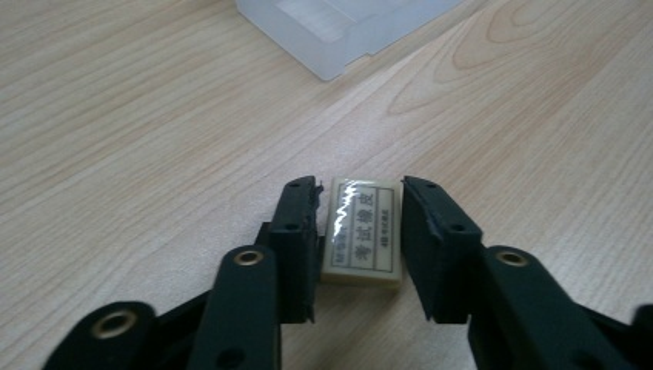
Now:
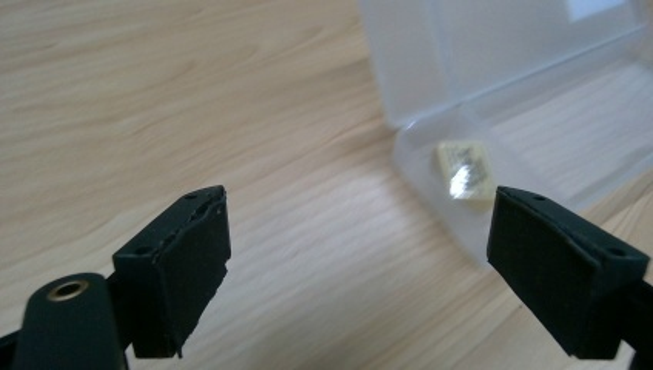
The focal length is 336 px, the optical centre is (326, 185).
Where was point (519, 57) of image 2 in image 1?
out of view
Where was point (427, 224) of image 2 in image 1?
[272, 55]
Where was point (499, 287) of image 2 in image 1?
[339, 92]
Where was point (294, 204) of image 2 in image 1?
[139, 57]
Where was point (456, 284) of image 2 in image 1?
[299, 95]
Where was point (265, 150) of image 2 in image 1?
[106, 18]
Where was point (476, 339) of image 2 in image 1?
[316, 132]
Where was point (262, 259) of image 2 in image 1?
[106, 104]
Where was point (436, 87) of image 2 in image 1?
out of view
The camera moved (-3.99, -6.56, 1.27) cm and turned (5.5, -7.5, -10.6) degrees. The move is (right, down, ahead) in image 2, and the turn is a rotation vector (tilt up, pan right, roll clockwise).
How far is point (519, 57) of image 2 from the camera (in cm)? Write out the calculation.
Same point in image 1: out of view, so can't triangulate
Depth ~ 18.8 cm
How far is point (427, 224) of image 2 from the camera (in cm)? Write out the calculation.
Same point in image 1: (272, 55)
Lens distortion: small
With the camera's turn undone = (272, 55) rotated by (-5.5, 7.5, 10.6) degrees = (338, 88)
Parallax in y = 88 - 224 = -136 px
Pixels from centre = 88 - 185 = -97 px
Depth = (focal length * move down - pixels from centre * move ahead) / parallax = (336 * (-6.56) - (-97) * 1.27) / (-136) = (-2204.16 - (-123.19)) / (-136) = -2080.97 / (-136) = 15.3 cm
